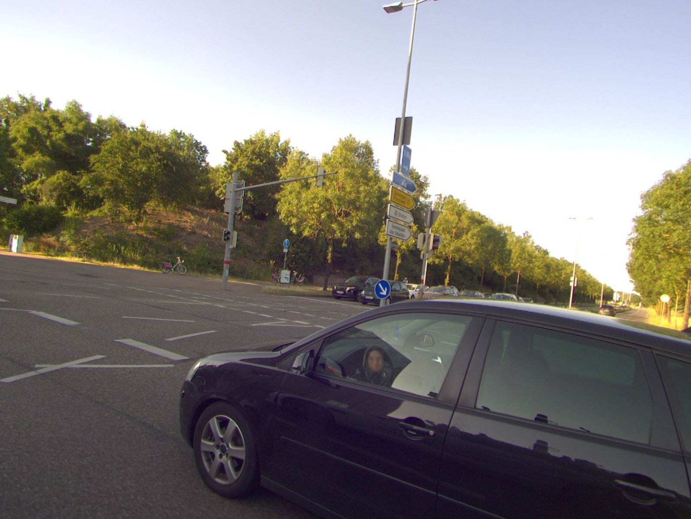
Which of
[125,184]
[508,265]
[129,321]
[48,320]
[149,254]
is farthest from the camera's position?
[508,265]

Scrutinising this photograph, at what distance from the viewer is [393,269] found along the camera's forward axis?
5845cm

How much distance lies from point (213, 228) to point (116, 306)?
31106 millimetres

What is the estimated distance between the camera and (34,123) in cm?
4295

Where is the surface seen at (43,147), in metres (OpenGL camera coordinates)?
(-29.98, 10.72, -42.92)

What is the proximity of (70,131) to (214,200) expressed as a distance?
1486 centimetres

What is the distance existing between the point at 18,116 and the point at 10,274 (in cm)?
4163

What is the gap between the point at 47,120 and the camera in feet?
143

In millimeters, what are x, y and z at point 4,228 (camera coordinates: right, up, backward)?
(-27698, 2397, -34940)

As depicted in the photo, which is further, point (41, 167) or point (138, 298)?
point (41, 167)

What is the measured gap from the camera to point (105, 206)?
40.0 meters

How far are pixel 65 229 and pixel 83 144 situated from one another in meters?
19.4

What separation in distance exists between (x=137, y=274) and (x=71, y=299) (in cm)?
1490

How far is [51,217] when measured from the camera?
36.4m

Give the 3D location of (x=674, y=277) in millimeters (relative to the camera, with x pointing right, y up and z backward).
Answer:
(27775, -1489, -35712)

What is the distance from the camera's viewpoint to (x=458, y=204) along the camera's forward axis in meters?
47.7

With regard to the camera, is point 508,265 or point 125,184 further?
point 508,265

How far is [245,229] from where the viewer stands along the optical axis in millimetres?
44599

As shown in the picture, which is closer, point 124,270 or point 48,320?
point 48,320

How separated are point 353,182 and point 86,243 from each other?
803 inches

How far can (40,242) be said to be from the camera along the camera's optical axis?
1241 inches

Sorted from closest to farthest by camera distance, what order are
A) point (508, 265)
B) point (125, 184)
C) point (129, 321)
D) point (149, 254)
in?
1. point (129, 321)
2. point (149, 254)
3. point (125, 184)
4. point (508, 265)

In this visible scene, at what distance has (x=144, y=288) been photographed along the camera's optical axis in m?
18.1
